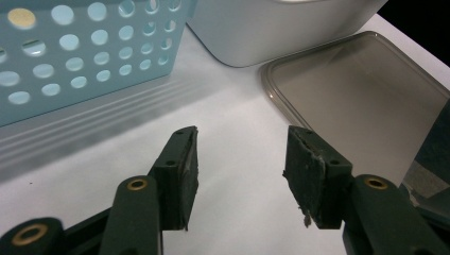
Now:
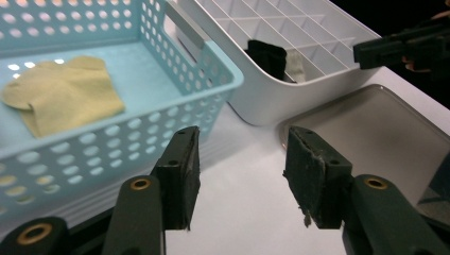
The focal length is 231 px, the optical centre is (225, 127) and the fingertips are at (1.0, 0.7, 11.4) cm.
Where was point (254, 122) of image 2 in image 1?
[229, 62]
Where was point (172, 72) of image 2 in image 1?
out of view
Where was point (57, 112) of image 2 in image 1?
out of view
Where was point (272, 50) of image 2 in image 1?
out of view
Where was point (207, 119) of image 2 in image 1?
[164, 46]
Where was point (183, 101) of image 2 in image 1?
out of view
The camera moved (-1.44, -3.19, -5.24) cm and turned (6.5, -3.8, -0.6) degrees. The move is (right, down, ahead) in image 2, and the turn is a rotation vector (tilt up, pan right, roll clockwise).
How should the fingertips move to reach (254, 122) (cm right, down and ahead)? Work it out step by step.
In image 1: (229, 62)
Lens distortion: small
With the camera's turn undone = (229, 62) rotated by (-6.5, 3.8, 0.6) degrees = (245, 89)
Disparity in y = 89 - 122 = -33 px
Pixels from centre = 89 - 127 = -38 px
Depth = (focal length · move down - pixels from centre · move ahead) / disparity = (231 · (-3.19) - (-38) · (-5.24)) / (-33) = (-736.89 - 199.12) / (-33) = -936.01 / (-33) = 28.4 cm
Right of the camera = (x - centre x) · depth / focal length = (254 - 225) · 28.4 / 231 = 3.6 cm
Down from the camera = (y - centre y) · depth / focal length = (122 - 127) · 28.4 / 231 = -0.6 cm
Offset = (right, down, depth) - fingertips = (3.6, -0.6, 28.4) - (1.0, 0.7, 11.4) = (2.6, -1.3, 17.0) cm
Between the fingers? no
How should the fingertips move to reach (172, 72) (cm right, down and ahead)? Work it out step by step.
In image 1: out of view, so can't triangulate
Depth ≈ 28.5 cm
Right of the camera = (x - centre x) · depth / focal length = (172 - 225) · 28.5 / 231 = -6.5 cm
Down from the camera = (y - centre y) · depth / focal length = (72 - 127) · 28.5 / 231 = -6.8 cm
Offset = (right, down, depth) - fingertips = (-6.5, -6.8, 28.5) - (1.0, 0.7, 11.4) = (-7.5, -7.5, 17.1) cm
Between the fingers? no
